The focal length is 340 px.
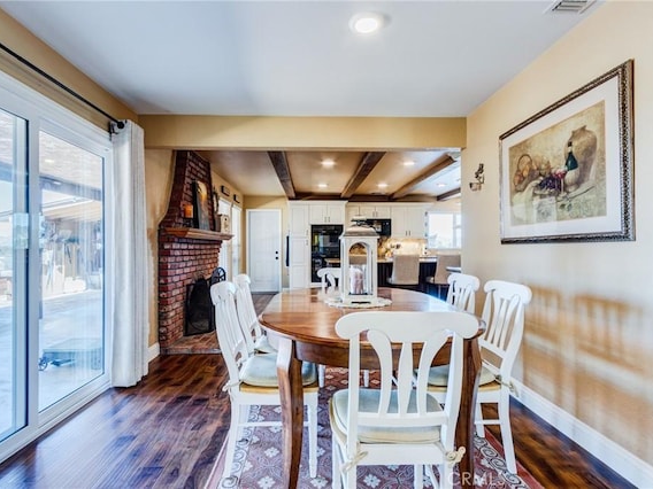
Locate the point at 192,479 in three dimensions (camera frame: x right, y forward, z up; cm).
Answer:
(-66, 166, -115)

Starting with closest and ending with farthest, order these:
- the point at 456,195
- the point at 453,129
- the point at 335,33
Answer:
the point at 335,33, the point at 453,129, the point at 456,195

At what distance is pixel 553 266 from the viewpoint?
2.12 m

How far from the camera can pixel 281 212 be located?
25.9 feet

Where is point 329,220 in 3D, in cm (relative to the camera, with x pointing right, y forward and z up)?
(7, 737, 51)

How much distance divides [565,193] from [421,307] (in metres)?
1.09

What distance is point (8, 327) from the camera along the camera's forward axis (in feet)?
6.15

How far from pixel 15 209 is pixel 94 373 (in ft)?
4.70

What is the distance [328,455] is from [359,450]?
0.76 m

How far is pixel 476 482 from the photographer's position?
1.62 metres

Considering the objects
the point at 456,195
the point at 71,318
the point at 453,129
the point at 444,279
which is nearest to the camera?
the point at 71,318

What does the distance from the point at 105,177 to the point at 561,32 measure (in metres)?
3.36

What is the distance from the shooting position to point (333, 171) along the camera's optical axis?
528cm

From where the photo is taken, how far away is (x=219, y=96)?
9.14 ft

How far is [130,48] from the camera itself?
2117mm

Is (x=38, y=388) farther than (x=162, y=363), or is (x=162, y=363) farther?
(x=162, y=363)

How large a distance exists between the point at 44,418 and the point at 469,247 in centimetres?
348

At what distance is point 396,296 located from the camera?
2.40 meters

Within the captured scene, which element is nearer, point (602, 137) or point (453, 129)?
point (602, 137)

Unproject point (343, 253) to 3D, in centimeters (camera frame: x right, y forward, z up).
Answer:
(11, 209, -5)

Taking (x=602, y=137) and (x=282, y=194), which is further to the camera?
(x=282, y=194)

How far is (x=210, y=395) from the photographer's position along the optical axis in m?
2.58

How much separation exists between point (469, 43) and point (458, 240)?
21.3 ft
